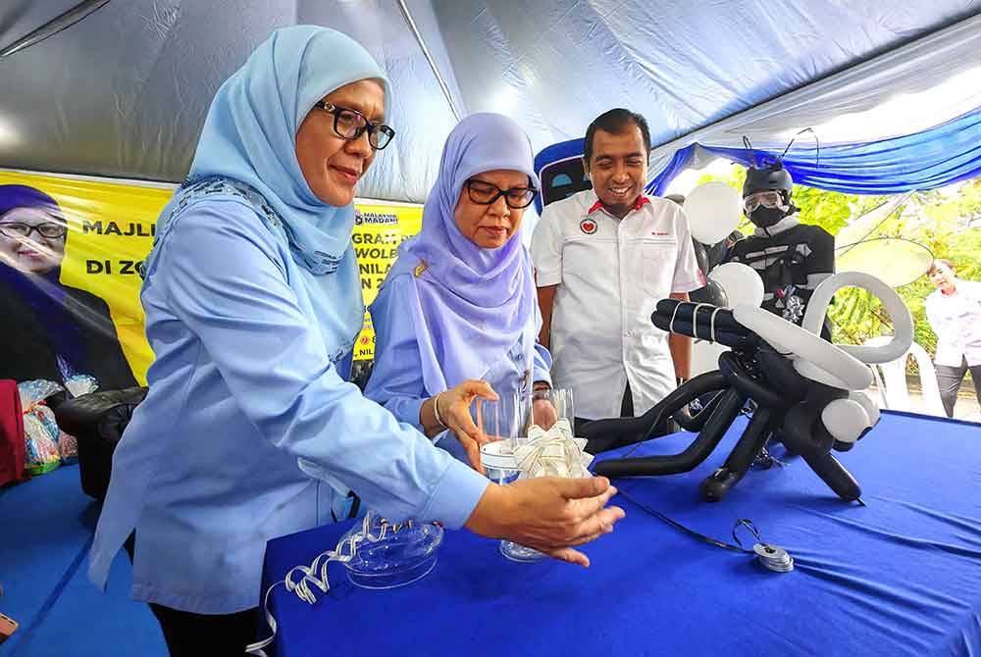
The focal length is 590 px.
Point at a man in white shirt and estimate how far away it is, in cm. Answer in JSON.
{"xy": [613, 277], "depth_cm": 170.4}
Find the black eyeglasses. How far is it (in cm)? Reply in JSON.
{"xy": [358, 126], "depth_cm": 94.1}
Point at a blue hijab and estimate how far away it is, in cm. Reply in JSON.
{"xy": [277, 170], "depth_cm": 92.2}
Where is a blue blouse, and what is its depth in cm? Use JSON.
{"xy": [251, 423], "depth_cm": 82.7}
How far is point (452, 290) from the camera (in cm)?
125.2
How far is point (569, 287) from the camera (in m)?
1.739
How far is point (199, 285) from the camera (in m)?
0.748
